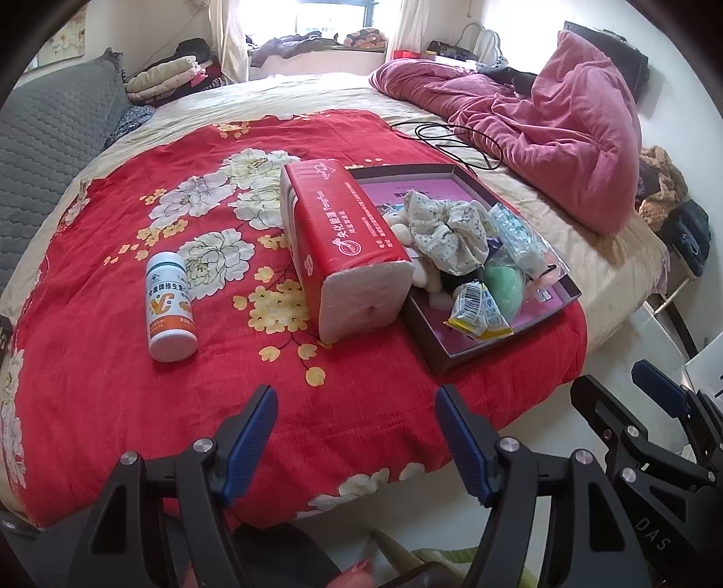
- Using depth, how far is the spot at pixel (464, 267) from the red tissue pack at (348, 235)?
A) 6.1 cm B) 9.9 cm
- B)
- Is the white bottle at (170, 308) or the spot at pixel (311, 507) the nearer one?
A) the white bottle at (170, 308) B) the spot at pixel (311, 507)
- B)
- I want to know how far the red tissue pack at (348, 235) is from the camera.
A) 9.5 cm B) 20.3 cm C) 4.4 cm
- B)
- Which one is closer to the lens, the spot at pixel (166, 280) or the spot at pixel (511, 471), in this image?
A) the spot at pixel (166, 280) B) the spot at pixel (511, 471)
- B)
- From this vantage point, how far off is the spot at pixel (218, 449)?
A) 3.8 cm B) 7.5 cm
- B)
- how far away is the spot at pixel (464, 267) from the camera in this shot
A) 38.9 cm B) 21.9 cm
- B)
